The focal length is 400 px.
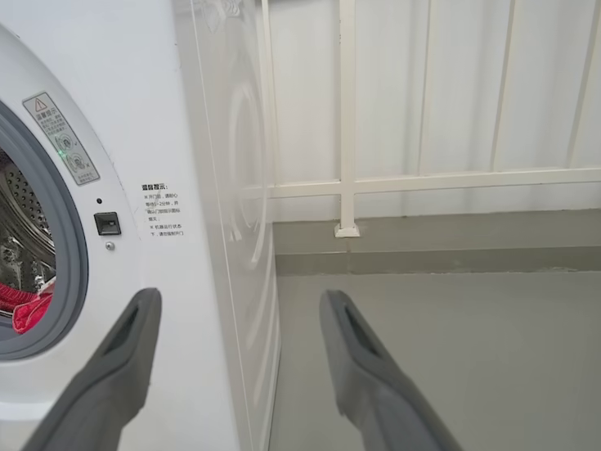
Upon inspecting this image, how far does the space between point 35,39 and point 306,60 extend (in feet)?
3.46

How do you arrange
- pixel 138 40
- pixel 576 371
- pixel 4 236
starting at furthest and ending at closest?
pixel 576 371 → pixel 4 236 → pixel 138 40

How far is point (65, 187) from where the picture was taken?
350 mm

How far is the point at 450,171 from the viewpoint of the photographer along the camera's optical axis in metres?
1.36

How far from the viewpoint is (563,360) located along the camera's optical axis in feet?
2.91

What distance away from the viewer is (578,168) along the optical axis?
131.0cm

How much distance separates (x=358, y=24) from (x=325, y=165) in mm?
402

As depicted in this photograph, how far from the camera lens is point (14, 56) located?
30.7 centimetres

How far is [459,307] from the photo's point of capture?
1.09 meters

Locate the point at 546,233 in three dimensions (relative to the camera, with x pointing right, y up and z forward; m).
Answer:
(0.715, -0.030, 1.314)

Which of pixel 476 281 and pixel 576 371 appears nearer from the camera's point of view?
pixel 576 371

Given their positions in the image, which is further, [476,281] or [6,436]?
[476,281]

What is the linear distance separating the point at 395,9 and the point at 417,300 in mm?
804

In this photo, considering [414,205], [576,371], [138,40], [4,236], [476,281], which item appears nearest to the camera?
[138,40]

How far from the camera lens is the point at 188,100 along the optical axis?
311 millimetres

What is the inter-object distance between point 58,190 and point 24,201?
1.770 ft

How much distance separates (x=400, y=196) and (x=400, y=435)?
1447mm

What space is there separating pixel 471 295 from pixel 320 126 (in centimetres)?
65.8

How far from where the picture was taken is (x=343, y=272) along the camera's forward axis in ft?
4.20

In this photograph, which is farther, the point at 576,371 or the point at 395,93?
the point at 395,93

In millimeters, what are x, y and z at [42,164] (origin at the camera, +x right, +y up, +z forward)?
(-235, 58, 339)

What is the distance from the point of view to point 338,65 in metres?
1.26

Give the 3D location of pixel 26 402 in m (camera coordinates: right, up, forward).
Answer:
(-0.354, -0.229, 0.447)
